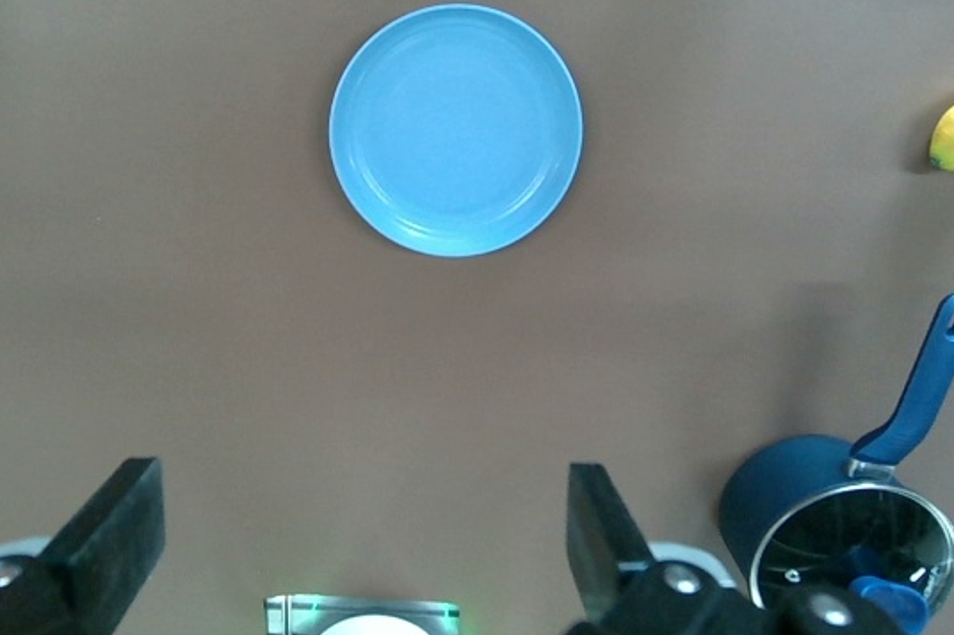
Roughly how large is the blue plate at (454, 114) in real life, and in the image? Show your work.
Physical size ≈ 19.9 cm
Edge pixels: (455, 4), (455, 255)
Apparent size = 255 - 4 = 251 px
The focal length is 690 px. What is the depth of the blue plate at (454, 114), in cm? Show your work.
Distance from the camera = focal length * physical size / apparent size = 690 * 19.9 / 251 = 54.7 cm
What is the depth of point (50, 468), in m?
0.653
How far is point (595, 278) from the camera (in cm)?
59.5
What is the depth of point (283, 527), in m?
0.666
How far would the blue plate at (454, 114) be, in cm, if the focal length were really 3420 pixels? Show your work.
Distance from the camera = focal length * physical size / apparent size = 3420 * 19.9 / 251 = 271.1 cm
